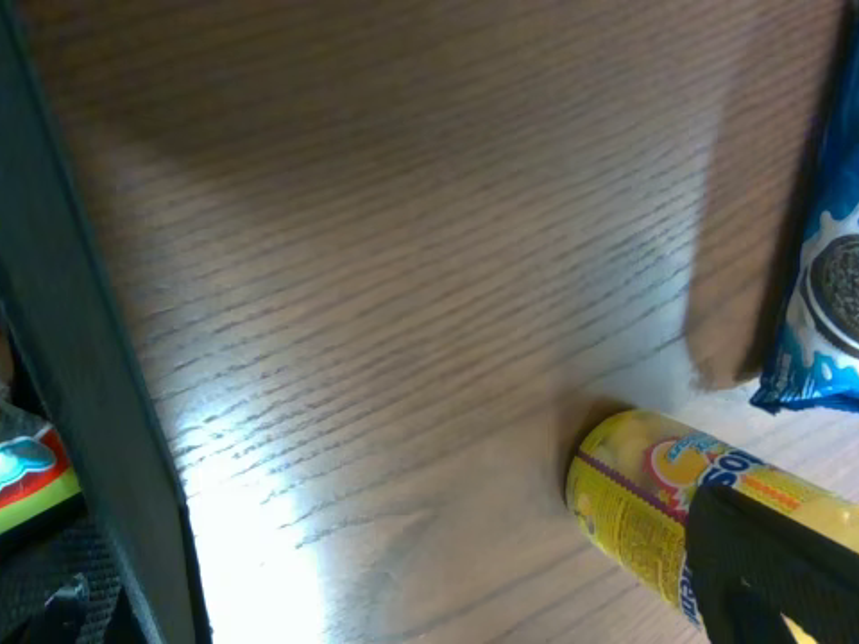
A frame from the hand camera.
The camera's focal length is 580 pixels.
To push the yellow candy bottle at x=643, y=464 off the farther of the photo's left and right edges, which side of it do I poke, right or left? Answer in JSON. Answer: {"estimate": "right"}
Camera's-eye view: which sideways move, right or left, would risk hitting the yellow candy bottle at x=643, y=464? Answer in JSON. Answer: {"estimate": "right"}
